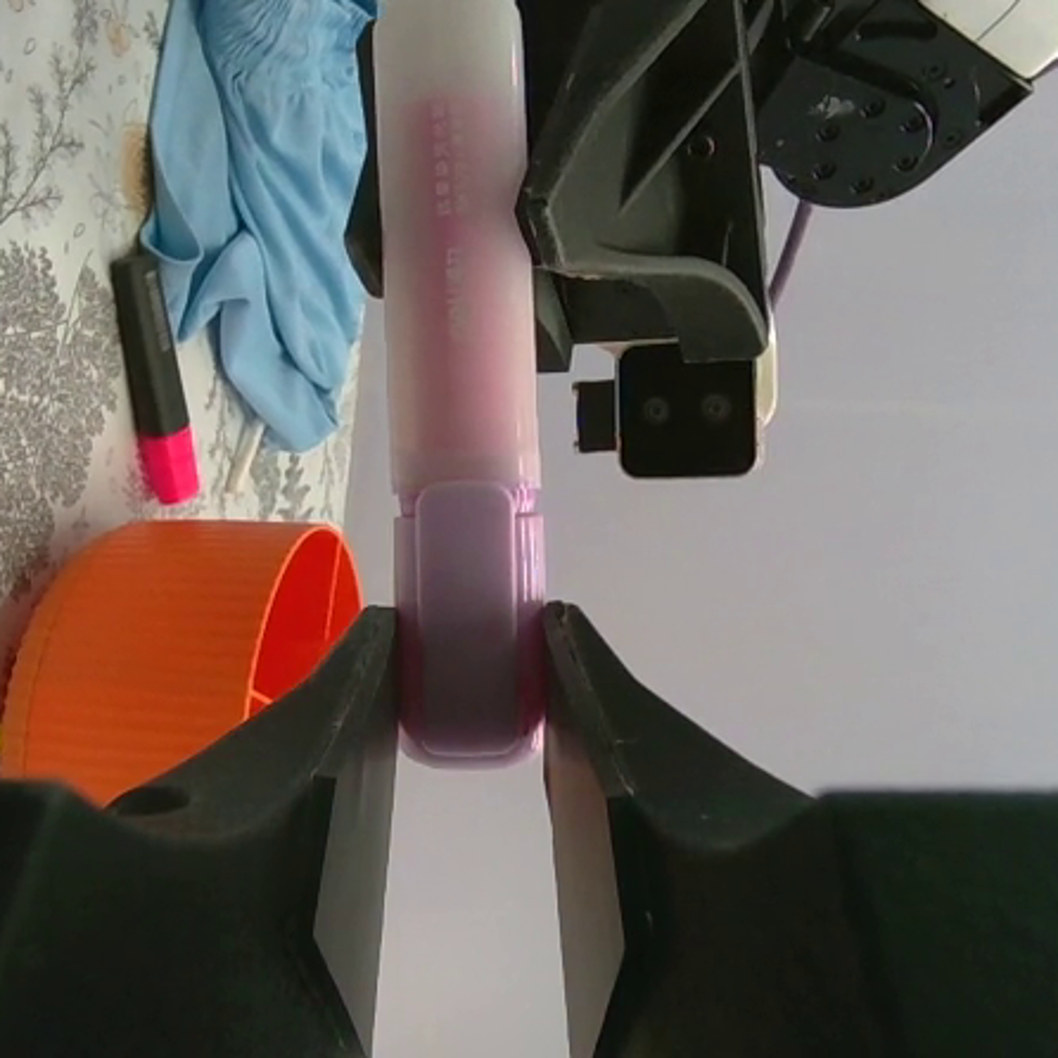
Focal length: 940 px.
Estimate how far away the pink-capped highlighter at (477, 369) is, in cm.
14.9
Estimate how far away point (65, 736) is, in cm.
28.1
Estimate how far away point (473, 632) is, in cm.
14.0
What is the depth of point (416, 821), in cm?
71.9
